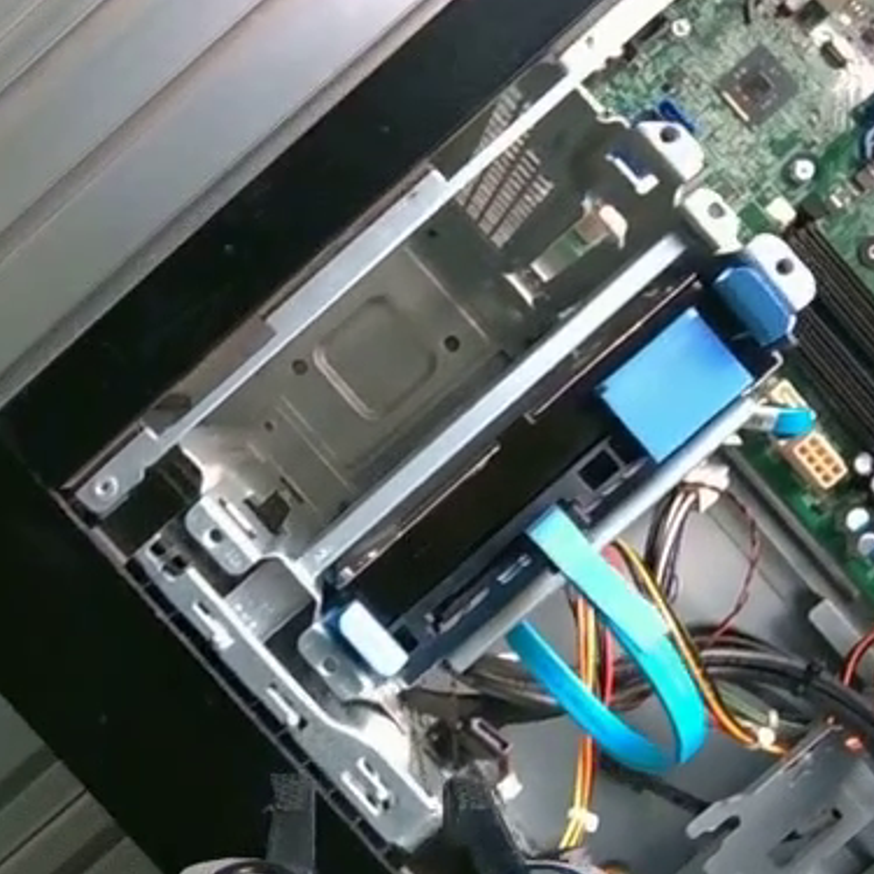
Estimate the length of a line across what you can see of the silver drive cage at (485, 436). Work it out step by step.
Actual span ≈ 14.0 cm
Opposite edges: (233, 678), (726, 206)
Span in the image = √((726 − 233)² + (678 − 206)²) = 683 px
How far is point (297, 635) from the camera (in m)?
0.197
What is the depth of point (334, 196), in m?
0.174
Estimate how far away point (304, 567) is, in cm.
19.6
